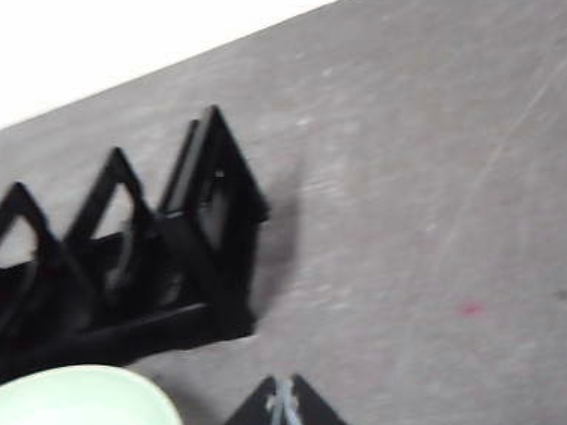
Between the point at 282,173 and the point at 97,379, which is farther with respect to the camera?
the point at 282,173

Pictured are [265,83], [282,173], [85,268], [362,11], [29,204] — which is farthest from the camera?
[362,11]

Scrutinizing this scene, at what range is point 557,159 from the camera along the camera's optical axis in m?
0.354

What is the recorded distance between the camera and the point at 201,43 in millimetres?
784

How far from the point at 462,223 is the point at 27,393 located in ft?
0.763

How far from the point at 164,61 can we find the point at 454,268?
0.568m

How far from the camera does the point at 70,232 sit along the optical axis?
13.02 inches

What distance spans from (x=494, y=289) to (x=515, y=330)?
0.090ft

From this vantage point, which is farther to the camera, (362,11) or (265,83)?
(362,11)

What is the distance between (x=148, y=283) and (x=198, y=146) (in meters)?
0.091

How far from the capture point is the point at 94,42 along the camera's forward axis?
79.3 centimetres

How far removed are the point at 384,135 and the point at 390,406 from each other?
0.230 m

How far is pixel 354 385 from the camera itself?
280mm

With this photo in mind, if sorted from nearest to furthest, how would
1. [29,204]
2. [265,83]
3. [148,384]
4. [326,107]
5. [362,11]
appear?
[148,384], [29,204], [326,107], [265,83], [362,11]

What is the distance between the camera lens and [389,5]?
2.166ft

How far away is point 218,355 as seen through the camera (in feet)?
1.089

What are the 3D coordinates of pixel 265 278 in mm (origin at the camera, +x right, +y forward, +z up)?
(-10, 371, -37)

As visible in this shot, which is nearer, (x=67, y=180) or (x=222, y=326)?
(x=222, y=326)

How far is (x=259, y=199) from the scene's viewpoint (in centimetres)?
42.2

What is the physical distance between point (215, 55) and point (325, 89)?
0.236 meters

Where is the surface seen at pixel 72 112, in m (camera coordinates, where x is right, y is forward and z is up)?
(-0.245, 0.790, 0.116)

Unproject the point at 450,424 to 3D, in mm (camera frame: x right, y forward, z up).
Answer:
(62, 246, -79)

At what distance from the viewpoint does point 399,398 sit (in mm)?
265
